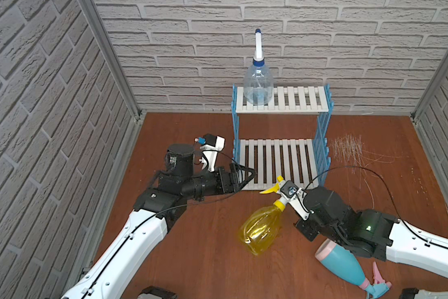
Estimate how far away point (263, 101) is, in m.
0.878
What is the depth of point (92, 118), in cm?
95.2
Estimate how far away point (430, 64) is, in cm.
109.0
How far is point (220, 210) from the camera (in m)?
0.959
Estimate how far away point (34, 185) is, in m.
0.709
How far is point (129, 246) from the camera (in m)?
0.481
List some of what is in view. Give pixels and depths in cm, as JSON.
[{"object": "clear spray bottle blue cap", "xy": [258, 83], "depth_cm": 88.8}, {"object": "pile of thin dry straws", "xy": [350, 147], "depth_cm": 112.3}]
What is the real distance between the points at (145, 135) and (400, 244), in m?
0.977
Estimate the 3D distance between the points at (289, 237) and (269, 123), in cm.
47.8
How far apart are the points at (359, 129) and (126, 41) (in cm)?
92.7
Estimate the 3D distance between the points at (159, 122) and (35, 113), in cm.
51.6
